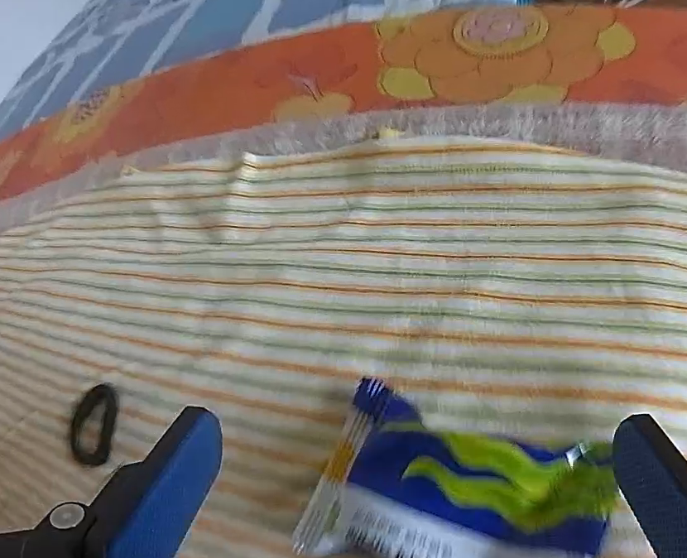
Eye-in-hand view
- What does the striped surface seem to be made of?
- It seems to be made of woven fabric.
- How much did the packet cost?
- Can't tell from the photo.
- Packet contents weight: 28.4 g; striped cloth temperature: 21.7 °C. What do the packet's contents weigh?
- The packet's contents weigh 28.4 g.
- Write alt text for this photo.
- A gripper hovers over striped cloth with a shiny packet and a small black loop lying on it.
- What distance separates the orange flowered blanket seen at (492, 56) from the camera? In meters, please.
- 0.277 meters.
